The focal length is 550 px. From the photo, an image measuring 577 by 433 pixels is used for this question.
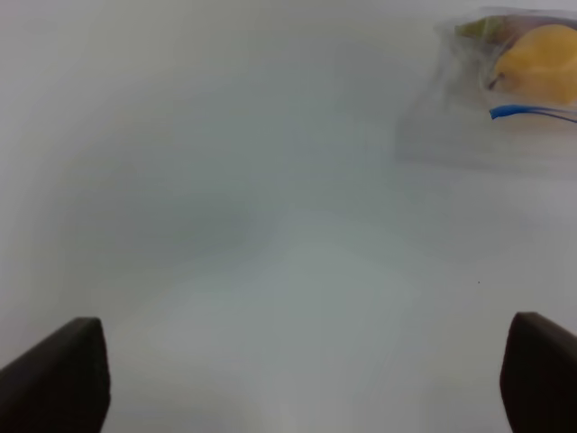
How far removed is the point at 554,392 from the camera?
4.05 inches

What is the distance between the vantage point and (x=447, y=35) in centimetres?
59.6

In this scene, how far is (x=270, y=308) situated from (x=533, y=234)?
0.229 m

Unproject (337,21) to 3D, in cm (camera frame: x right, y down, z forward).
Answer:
(4.8, -21.5, 59.7)

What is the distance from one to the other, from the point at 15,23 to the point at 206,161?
10.45 inches

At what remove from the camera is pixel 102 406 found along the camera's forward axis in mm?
120

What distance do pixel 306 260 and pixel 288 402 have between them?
0.372ft

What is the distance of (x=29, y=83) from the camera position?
51.6 centimetres

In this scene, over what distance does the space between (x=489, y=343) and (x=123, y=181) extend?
12.61 inches

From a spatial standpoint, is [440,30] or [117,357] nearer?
[117,357]

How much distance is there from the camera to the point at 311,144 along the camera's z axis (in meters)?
0.498

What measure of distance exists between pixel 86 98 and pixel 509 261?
15.71 inches

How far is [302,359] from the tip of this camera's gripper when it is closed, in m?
0.276

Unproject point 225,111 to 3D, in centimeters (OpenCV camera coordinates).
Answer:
(-6.3, -10.1, 51.2)

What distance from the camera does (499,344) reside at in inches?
15.97

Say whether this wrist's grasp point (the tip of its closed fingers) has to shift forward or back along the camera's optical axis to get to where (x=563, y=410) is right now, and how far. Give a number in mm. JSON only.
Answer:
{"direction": "back", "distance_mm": 24}

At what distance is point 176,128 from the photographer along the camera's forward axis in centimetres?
49.7

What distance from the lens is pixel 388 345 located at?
401 millimetres

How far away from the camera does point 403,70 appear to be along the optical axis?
1.830 ft

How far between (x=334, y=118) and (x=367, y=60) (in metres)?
0.089

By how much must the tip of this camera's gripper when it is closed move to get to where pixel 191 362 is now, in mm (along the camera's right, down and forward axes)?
(-75, 70, 262)

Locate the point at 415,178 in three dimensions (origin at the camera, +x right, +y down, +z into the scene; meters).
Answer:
(0.108, -0.037, 0.484)

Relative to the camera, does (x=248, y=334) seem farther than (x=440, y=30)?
No

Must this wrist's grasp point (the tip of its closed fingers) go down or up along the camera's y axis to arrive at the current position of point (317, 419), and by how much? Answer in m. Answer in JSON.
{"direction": "down", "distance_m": 0.102}
